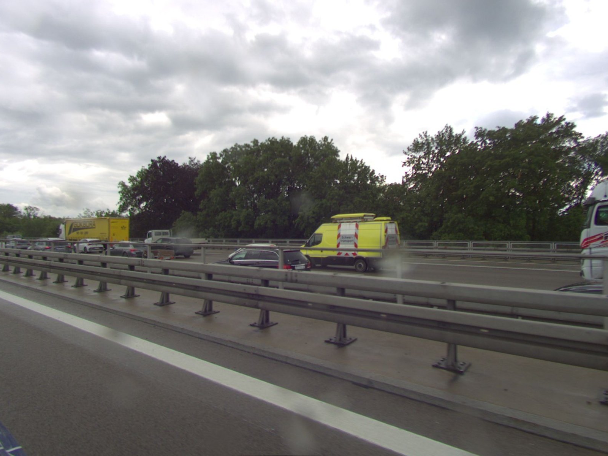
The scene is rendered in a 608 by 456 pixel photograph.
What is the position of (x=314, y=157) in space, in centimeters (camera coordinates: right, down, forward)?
(141, -915, 5046)

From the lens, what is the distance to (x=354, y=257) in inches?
783

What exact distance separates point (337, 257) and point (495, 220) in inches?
1028

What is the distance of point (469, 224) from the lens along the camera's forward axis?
124ft

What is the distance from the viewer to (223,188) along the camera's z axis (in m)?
59.8

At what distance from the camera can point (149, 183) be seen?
2691 inches

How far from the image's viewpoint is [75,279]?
1084 centimetres

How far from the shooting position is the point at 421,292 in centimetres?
1324

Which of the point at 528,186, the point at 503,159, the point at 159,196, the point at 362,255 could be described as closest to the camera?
the point at 362,255

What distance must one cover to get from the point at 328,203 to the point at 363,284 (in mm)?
27654

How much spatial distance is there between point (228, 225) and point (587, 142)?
45.4 meters

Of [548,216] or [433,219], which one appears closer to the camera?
[548,216]

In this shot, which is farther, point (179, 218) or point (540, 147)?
point (179, 218)

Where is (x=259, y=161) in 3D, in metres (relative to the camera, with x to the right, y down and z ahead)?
(-6.25, -9.09, 52.74)

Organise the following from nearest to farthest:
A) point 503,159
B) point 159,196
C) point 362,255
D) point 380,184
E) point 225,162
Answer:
point 362,255 → point 503,159 → point 380,184 → point 225,162 → point 159,196

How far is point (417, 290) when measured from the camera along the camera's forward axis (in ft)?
44.1

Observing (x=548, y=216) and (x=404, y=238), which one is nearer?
(x=404, y=238)

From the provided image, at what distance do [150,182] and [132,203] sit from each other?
5.47m

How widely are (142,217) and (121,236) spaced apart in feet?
78.3

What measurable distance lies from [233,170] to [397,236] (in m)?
41.2

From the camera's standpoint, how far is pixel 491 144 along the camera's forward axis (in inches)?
1512

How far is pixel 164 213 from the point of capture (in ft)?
229

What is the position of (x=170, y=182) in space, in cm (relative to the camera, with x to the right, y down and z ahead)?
(-2588, -850, 7180)
